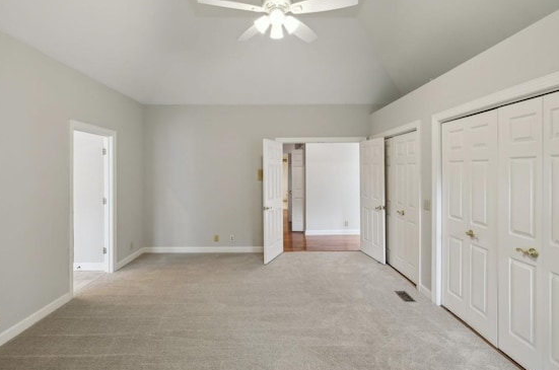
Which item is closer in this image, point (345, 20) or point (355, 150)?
point (345, 20)

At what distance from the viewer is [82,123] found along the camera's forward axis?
324 cm

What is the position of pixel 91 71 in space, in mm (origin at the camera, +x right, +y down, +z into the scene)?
(-2348, -1422, 3285)

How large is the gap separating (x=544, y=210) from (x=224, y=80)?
163 inches

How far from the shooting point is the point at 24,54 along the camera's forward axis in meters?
2.44

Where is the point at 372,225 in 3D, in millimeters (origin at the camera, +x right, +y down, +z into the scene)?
(1574, 682, 4715)

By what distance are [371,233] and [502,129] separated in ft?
9.26

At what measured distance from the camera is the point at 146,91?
443 centimetres

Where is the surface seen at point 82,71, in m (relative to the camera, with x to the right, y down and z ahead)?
(-2.41, -1.39, 3.21)

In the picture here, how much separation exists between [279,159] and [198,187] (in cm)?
157

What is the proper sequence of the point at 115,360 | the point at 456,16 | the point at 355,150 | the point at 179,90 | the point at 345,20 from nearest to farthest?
the point at 115,360, the point at 456,16, the point at 345,20, the point at 179,90, the point at 355,150

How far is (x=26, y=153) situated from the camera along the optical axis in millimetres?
2484

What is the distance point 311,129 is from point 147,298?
3.74 meters

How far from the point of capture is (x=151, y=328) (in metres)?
2.54

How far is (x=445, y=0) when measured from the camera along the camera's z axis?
8.48ft

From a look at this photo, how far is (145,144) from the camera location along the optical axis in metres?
4.90

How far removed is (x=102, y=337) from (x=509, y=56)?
13.3 ft

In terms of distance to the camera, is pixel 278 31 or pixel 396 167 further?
pixel 396 167

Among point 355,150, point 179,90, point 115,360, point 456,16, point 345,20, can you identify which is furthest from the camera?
point 355,150

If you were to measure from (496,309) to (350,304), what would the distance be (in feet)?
4.17

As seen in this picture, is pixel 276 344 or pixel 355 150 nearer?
pixel 276 344

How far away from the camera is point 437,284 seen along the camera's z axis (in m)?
3.09

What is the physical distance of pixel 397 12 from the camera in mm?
3054
